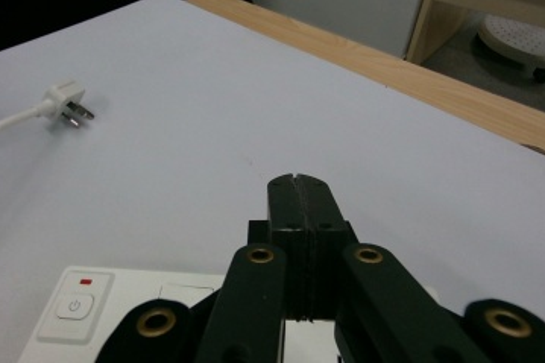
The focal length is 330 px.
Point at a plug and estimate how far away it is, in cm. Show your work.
Position in the image: (64, 93)
Opposite edges: (58, 83), (74, 126)
Span in pixels = √((74 − 58)² + (126 − 83)²) = 46 px
Actual span ≈ 4.0 cm
Depth = focal length × actual span / span in pixels = 330 × 4.0 / 46 = 28.7 cm
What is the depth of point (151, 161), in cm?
28.2
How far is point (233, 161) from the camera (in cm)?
27.9
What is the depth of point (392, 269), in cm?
6.6
